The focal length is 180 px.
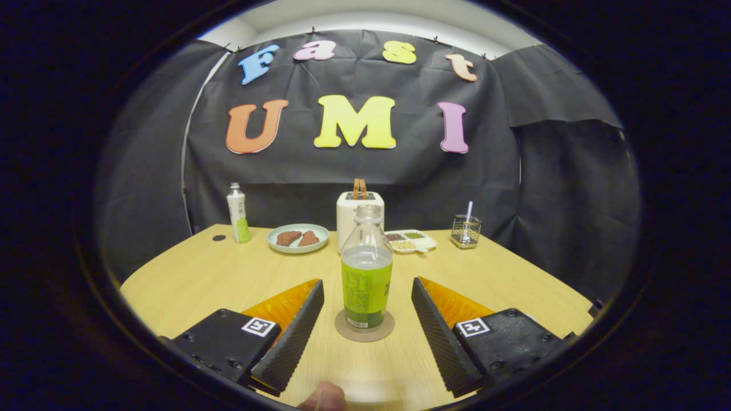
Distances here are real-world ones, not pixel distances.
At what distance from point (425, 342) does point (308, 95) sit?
0.958 metres

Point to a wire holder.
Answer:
(465,231)

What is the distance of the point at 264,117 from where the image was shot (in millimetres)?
591

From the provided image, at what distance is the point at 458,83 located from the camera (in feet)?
2.096

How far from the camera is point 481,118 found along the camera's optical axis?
69.7 centimetres

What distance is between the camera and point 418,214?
0.758m

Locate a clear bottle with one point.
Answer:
[367,274]

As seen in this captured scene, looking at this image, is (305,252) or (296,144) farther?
(296,144)

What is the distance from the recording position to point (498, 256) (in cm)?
44.5

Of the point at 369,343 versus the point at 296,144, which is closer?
the point at 369,343

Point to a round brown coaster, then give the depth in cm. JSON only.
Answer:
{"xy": [345, 329], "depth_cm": 22.1}

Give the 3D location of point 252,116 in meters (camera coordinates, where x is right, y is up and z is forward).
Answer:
(-0.520, 0.467, 0.574)

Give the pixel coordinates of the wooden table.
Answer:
(200,280)

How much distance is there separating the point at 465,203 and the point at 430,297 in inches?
31.01

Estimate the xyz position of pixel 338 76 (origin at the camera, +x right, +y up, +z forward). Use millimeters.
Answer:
(-144, 676, 594)

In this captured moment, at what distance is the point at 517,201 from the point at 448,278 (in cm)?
81.7

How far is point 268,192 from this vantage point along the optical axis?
653mm

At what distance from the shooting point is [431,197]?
2.459 feet

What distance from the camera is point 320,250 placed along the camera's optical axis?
0.493m

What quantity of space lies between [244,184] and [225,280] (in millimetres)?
499

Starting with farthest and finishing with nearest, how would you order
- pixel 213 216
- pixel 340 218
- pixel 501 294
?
pixel 213 216 → pixel 340 218 → pixel 501 294

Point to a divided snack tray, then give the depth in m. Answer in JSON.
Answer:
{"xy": [411, 241], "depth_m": 0.548}

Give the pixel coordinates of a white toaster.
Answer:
(349, 214)
